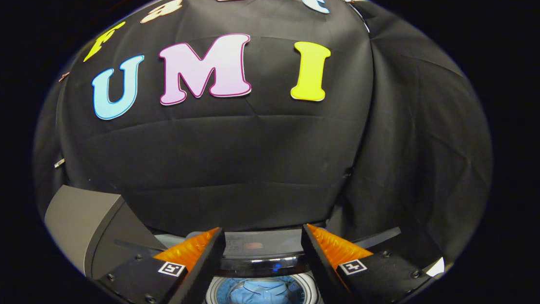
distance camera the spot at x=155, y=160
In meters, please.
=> 0.570 m
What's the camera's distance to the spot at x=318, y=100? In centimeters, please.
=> 60.2 cm
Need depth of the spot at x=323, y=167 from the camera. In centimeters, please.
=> 74.5 cm
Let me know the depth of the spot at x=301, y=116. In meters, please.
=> 0.621 m
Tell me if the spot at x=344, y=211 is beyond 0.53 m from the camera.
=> yes
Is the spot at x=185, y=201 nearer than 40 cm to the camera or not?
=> no
